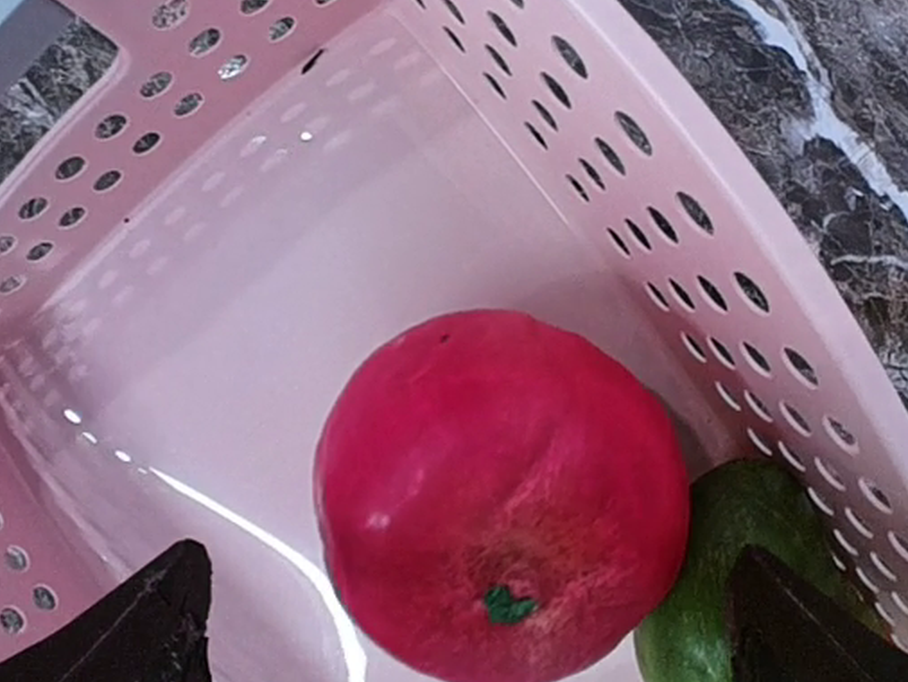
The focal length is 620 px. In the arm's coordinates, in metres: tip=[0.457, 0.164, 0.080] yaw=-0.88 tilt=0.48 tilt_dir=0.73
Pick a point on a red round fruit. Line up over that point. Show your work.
Red round fruit: at (503, 480)
Where the gripper would land: (470, 587)
Error right in the picture ≈ 0.005 m
Error up in the picture ≈ 0.022 m
Picture right, in the arm's axes = (cos(yaw), sin(yaw)) = (cos(-0.88), sin(-0.88)) = (0.637, -0.771)
Picture up, in the arm's axes = (-sin(yaw), cos(yaw)) = (0.771, 0.637)
Move = error right × picture right + error up × picture up = 0.005 × (0.637, -0.771) + 0.022 × (0.771, 0.637) = (0.020, 0.010) m
Goal = tip + move = (0.457, 0.164) + (0.020, 0.010) = (0.477, 0.174) m
Length of the move = √(0.020² + 0.010²) = 0.022 m
Lined up to begin with (within 0.02 m)? 0.022 ≥ 0.02, so no
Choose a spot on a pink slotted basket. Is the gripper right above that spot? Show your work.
Pink slotted basket: at (374, 113)
Where the gripper would land: (470, 587)
Error right in the picture ≈ -0.025 m
Error up in the picture ≈ 0.096 m
Picture right, in the arm's axes = (cos(yaw), sin(yaw)) = (cos(-0.88), sin(-0.88)) = (0.637, -0.771)
Picture up, in the arm's axes = (-sin(yaw), cos(yaw)) = (0.771, 0.637)
Move = error right × picture right + error up × picture up = -0.025 × (0.637, -0.771) + 0.096 × (0.771, 0.637) = (0.058, 0.080) m
Goal = tip + move = (0.457, 0.164) + (0.058, 0.080) = (0.515, 0.244) m
Length of the move = √(0.058² + 0.080²) = 0.099 m
Lined up (within 0.02 m)? 0.099 ≥ 0.02, so no
